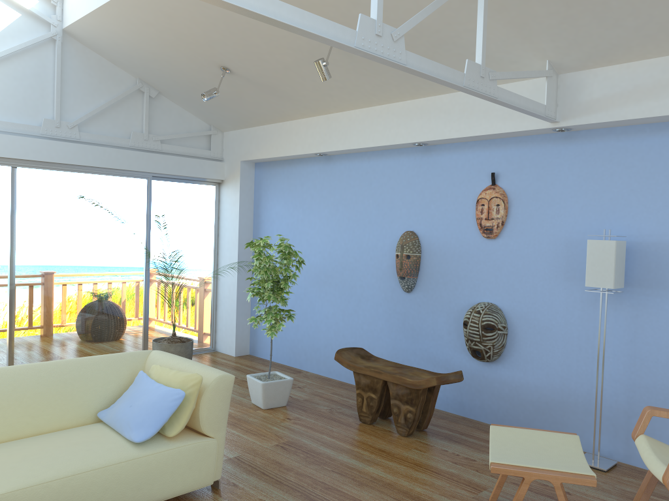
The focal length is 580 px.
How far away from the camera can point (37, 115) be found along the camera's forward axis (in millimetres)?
5327

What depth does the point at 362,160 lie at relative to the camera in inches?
213

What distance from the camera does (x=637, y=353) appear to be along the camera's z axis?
3.72 metres

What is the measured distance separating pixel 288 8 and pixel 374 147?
9.47ft

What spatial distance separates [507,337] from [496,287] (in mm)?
385

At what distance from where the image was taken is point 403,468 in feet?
11.7

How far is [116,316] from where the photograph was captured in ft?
19.4

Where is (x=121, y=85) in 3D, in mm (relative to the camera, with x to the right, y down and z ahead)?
(-2161, -1671, 5869)

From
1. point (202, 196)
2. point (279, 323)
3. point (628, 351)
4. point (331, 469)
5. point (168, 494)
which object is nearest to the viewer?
point (168, 494)

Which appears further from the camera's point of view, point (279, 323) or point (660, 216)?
point (279, 323)

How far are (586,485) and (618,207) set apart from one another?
2.00 m

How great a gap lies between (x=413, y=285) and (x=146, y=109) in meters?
3.33

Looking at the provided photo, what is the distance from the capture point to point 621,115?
360cm

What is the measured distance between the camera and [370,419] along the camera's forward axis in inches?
171

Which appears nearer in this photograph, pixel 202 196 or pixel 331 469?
pixel 331 469

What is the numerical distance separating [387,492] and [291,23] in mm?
2490

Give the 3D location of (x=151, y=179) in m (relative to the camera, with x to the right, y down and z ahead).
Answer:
(-1.93, -0.75, 6.09)

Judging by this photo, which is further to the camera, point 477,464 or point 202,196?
point 202,196

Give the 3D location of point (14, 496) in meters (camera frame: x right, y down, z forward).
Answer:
(-1.33, 1.02, 2.40)

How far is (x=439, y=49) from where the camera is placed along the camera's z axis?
4.00 m

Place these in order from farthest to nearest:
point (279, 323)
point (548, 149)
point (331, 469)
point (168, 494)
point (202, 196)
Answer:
point (202, 196), point (279, 323), point (548, 149), point (331, 469), point (168, 494)

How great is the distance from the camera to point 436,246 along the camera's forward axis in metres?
4.82

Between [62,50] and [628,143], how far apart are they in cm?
492
